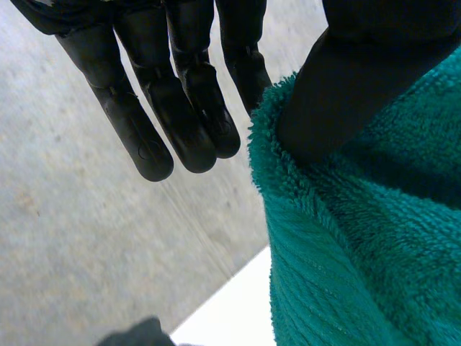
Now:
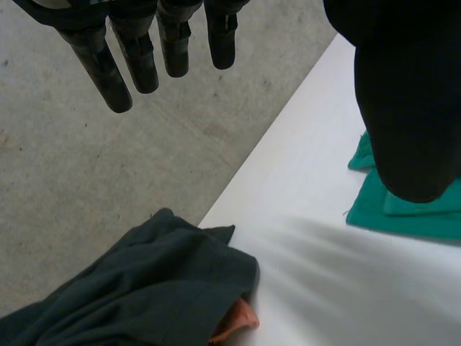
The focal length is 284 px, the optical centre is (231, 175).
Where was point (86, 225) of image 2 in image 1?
[69, 302]
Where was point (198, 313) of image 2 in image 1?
out of view
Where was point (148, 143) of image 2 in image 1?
[155, 235]
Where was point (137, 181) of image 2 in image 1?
[132, 268]
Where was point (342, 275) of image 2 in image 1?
out of view
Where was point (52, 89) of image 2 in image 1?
[87, 168]
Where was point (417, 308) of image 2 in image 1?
out of view
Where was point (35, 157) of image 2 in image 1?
[48, 224]
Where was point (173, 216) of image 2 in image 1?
[159, 331]
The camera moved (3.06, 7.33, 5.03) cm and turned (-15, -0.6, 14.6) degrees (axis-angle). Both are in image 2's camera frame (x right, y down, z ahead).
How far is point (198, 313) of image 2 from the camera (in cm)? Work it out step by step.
In image 1: out of view, so can't triangulate
Estimated depth: about 24.7 cm
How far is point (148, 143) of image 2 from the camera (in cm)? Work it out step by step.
In image 1: (155, 235)
Lens distortion: small
Without the rotation = (155, 235) rotated by (15, 0.6, -14.6) degrees = (168, 177)
Parallax in y = 177 - 143 = 34 px
Pixels from centre = 177 - 175 = 2 px
Depth = (focal length * move down - pixels from centre * move ahead) / parallax = (284 * 7.33 - 2 * 5.03) / 34 = (2081.72 - 10.06) / 34 = 2071.66 / 34 = 60.9 cm
